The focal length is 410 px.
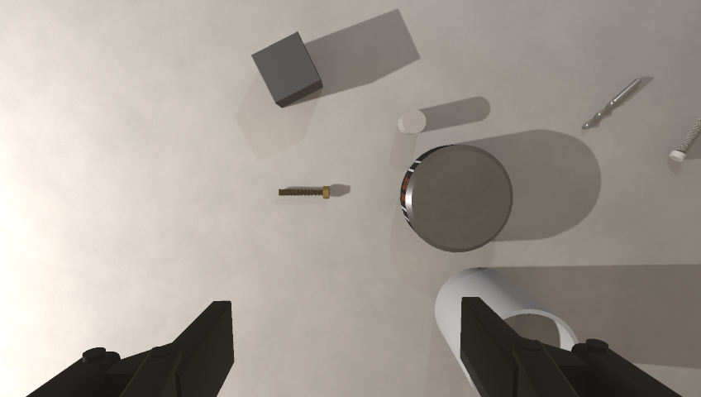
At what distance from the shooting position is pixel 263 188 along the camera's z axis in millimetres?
349

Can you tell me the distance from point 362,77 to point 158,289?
251 mm

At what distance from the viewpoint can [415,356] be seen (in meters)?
0.371

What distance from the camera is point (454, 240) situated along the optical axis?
32.3 centimetres

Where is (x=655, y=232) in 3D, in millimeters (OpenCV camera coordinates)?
(269, 30, 364)

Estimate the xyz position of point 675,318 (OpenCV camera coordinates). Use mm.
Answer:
(294, 109, 374)

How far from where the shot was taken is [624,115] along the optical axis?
351mm

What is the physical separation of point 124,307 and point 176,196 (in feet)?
0.354

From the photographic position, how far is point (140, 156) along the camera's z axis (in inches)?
13.48

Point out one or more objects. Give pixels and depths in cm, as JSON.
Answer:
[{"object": "bolt", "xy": [306, 192], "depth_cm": 34.3}, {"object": "cap", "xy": [412, 122], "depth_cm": 32.1}, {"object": "block", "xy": [288, 70], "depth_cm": 30.1}, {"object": "can", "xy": [456, 198], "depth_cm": 31.9}]

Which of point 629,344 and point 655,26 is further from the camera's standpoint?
point 629,344

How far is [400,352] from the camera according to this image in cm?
37.0

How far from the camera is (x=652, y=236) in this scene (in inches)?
14.33

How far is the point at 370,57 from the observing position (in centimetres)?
33.9

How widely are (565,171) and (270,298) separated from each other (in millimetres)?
277

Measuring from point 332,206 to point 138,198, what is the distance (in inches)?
6.41

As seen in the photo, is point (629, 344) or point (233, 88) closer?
point (233, 88)
